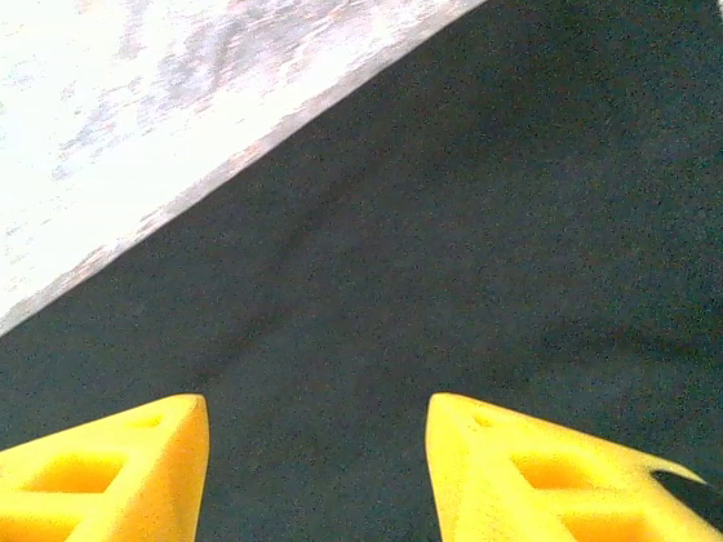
The black cloth at (492, 229): nearer than 31 millimeters to the end effector's fingertips?
1. No
2. Yes
Answer:
1.
